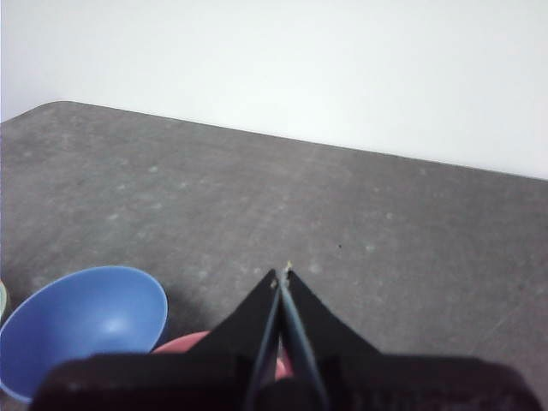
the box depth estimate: Box not visible
distance from camera to the spot at (287,161): 733 mm
the blue bowl z-depth: 411 mm
